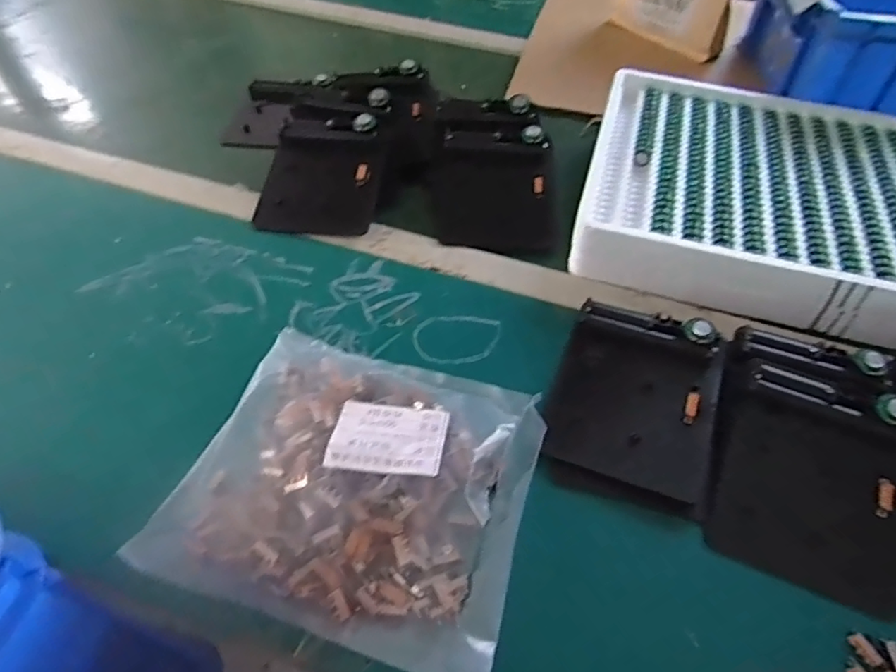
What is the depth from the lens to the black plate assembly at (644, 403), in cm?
38.3
